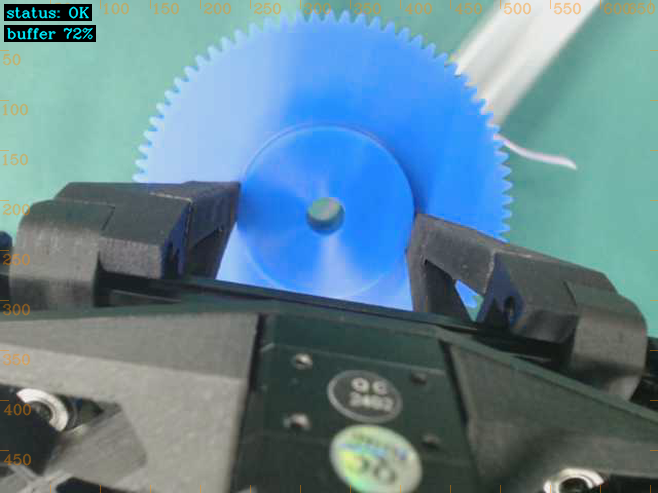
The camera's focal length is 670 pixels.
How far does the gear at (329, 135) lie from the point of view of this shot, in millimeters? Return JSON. {"estimate_mm": 175}
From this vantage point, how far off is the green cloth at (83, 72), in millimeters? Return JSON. {"estimate_mm": 281}
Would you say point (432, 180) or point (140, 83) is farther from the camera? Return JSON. {"estimate": "point (140, 83)"}
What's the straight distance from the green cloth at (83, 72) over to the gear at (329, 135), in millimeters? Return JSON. {"estimate_mm": 155}
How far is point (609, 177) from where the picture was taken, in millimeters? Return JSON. {"estimate_mm": 297}
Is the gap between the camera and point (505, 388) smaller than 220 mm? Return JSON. {"estimate": true}
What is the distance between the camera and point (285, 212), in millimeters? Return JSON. {"estimate_mm": 179}
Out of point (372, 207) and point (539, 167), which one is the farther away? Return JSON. {"estimate": "point (539, 167)"}
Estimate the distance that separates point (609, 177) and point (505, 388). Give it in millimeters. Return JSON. {"estimate_mm": 234}
